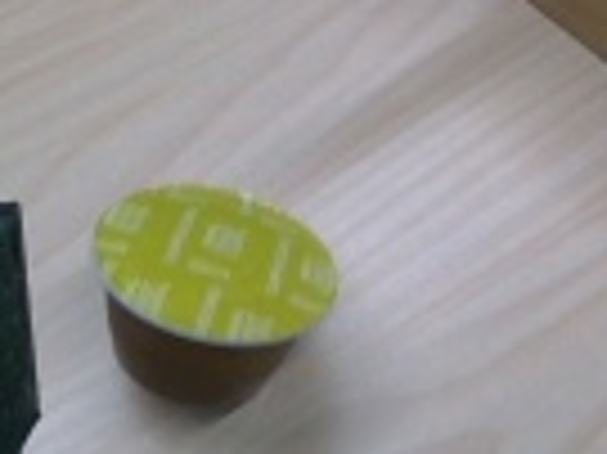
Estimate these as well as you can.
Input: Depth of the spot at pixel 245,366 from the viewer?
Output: 209 mm.
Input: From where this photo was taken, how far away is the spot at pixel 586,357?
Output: 235 mm.
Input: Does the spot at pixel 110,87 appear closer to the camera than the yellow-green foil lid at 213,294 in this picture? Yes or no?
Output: No.
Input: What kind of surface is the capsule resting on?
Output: a pale wood-grain surface
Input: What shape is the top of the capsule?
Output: round
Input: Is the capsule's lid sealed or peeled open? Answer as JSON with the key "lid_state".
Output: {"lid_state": "sealed"}
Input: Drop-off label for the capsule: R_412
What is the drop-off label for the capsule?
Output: R_412
